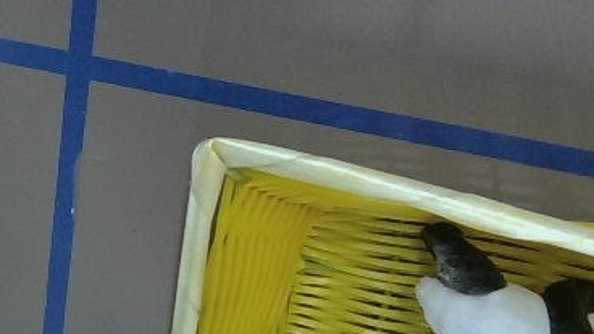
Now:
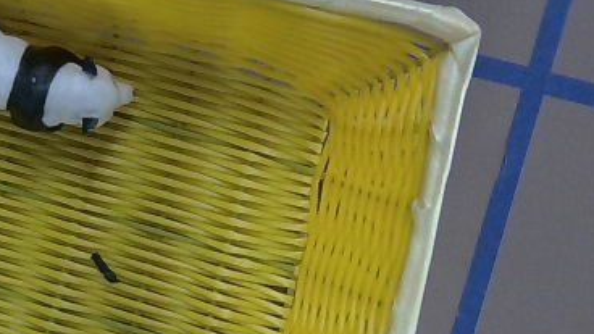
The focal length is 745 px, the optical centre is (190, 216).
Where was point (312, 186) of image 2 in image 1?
out of view
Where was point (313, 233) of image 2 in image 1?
out of view
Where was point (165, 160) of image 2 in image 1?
out of view
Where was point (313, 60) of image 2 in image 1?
out of view
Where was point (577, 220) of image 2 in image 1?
out of view
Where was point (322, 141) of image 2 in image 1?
out of view
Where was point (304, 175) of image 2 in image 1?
out of view
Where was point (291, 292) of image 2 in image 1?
out of view
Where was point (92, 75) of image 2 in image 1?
out of view
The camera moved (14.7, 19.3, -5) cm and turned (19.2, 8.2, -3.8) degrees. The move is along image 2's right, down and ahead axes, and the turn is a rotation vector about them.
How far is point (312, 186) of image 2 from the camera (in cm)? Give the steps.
Match in image 1: out of view, so can't triangulate
Estimated depth: about 31.9 cm
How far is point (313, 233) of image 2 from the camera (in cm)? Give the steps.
Match in image 1: out of view, so can't triangulate
Estimated depth: about 31.7 cm
